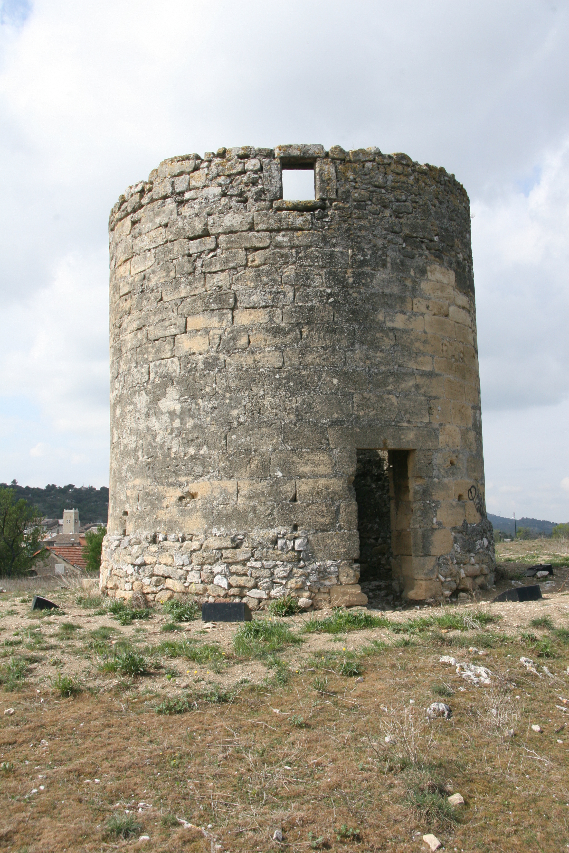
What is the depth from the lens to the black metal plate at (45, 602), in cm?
668.8
